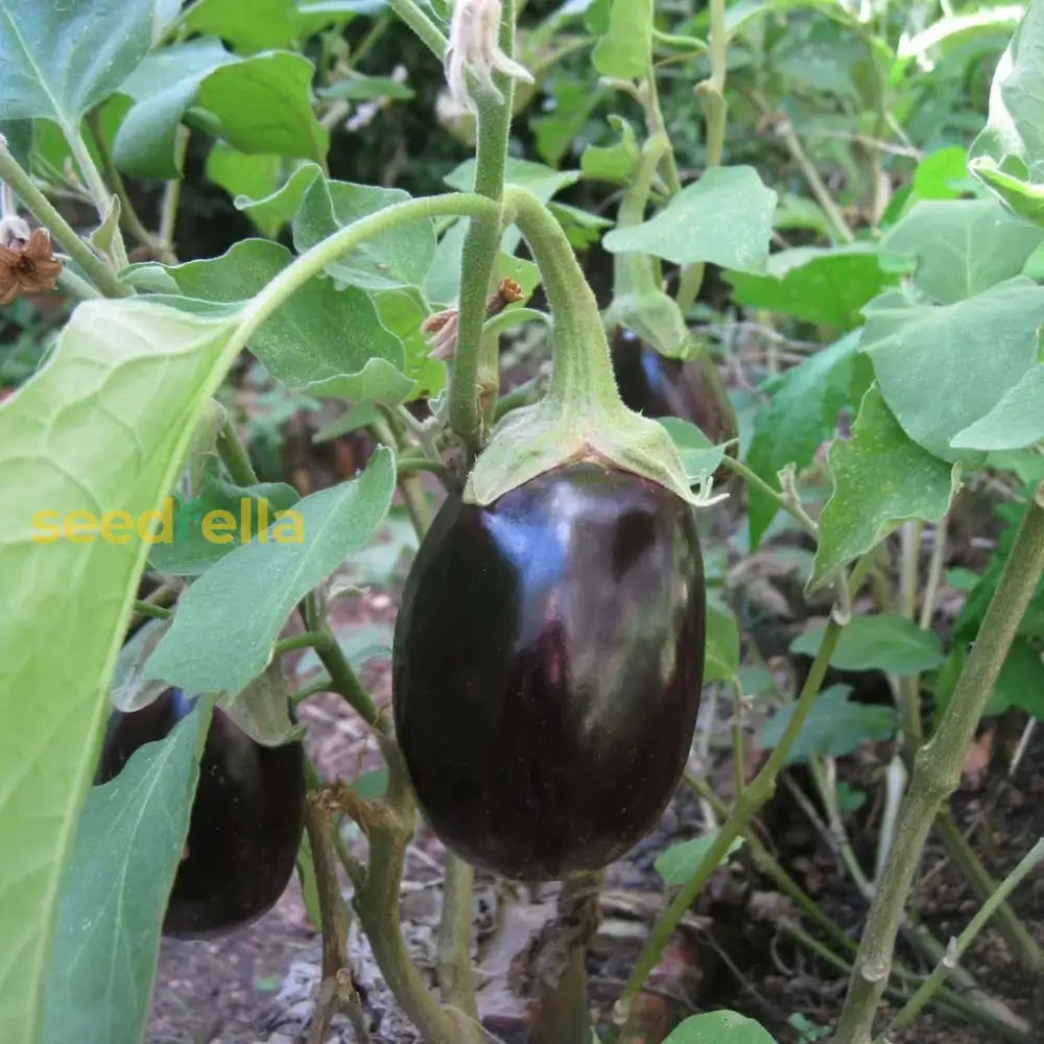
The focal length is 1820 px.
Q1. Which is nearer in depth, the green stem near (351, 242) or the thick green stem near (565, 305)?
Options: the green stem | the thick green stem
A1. the green stem

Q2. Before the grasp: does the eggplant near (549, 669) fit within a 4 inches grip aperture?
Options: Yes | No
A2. Yes

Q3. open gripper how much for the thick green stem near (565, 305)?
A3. 0.5 inches

